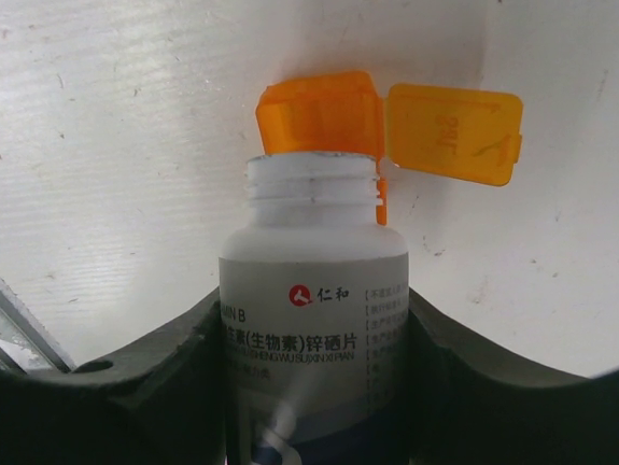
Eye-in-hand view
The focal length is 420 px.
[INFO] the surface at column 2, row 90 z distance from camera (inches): 5.9
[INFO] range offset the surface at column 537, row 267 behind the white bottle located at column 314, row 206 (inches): 4.0
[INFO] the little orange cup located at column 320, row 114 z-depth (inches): 5.0
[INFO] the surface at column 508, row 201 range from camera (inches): 6.9
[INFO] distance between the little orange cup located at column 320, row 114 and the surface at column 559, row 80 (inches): 3.5
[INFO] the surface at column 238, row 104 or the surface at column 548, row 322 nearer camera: surface at column 238, row 104
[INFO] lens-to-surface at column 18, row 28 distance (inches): 5.4
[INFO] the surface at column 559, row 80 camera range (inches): 5.7
